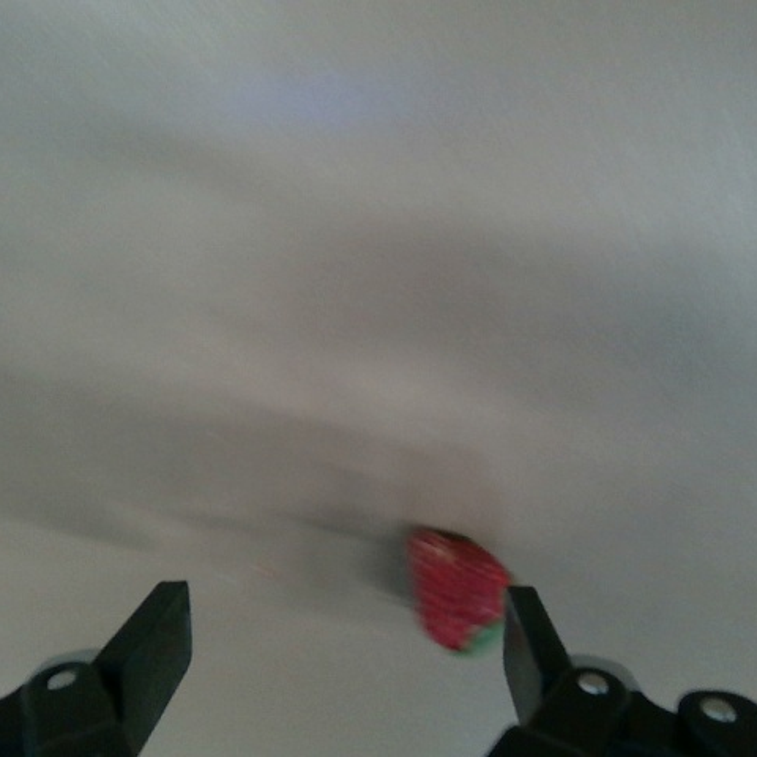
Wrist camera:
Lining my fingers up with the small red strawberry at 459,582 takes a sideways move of 3.1 cm to the right.
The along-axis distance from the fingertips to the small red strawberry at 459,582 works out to 1.8 cm.
